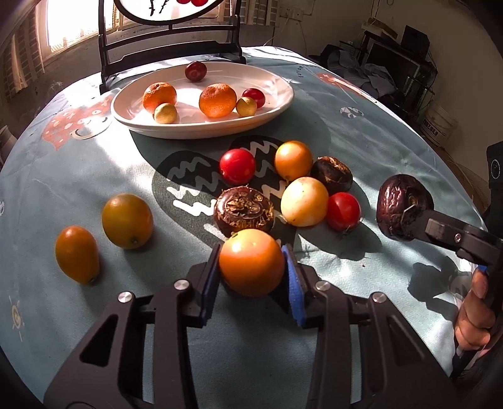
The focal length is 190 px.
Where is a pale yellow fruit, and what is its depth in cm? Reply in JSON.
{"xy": [304, 200], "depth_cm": 12.9}
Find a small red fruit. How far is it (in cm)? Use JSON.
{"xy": [238, 164], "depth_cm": 15.3}
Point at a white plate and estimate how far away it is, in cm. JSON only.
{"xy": [192, 124], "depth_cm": 15.3}
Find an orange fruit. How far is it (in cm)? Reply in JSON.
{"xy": [126, 216], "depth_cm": 10.3}
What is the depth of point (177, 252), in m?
0.12
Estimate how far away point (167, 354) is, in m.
0.04
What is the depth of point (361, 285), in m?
0.12
